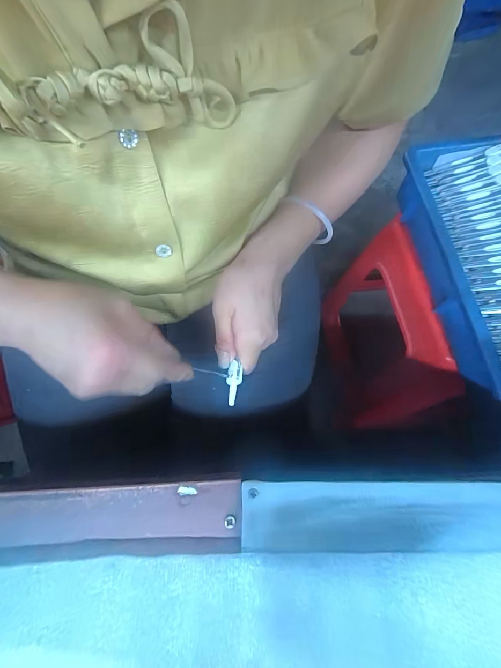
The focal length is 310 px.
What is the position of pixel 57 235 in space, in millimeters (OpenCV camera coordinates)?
(-142, -73, 225)

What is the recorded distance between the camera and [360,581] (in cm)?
16.5

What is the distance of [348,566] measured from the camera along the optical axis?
168 mm

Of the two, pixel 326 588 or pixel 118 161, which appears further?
pixel 118 161

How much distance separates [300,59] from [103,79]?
0.360 ft

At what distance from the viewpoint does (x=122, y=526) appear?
184mm

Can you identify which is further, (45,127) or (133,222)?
(133,222)

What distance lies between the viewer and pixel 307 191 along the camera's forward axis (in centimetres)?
31.0

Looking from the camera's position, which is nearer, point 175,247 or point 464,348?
point 175,247

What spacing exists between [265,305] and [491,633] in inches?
9.68

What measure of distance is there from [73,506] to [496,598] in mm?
243

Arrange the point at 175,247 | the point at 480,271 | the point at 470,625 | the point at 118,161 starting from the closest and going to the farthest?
the point at 470,625 < the point at 118,161 < the point at 175,247 < the point at 480,271

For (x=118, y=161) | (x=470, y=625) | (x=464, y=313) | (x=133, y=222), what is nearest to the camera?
(x=470, y=625)

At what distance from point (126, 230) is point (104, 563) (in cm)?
21.3

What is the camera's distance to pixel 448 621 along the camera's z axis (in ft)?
0.519

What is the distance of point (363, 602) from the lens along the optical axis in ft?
0.530

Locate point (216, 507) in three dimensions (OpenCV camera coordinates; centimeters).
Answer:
(-2.1, 10.7, 18.9)

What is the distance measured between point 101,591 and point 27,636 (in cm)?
4.5

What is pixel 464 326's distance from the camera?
34.4cm

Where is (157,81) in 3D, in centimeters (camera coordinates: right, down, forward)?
(-5.0, -13.6, 16.4)

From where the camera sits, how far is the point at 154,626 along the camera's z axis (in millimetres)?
164

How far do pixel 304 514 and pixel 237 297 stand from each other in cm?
17.5

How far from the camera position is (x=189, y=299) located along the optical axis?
0.318 meters
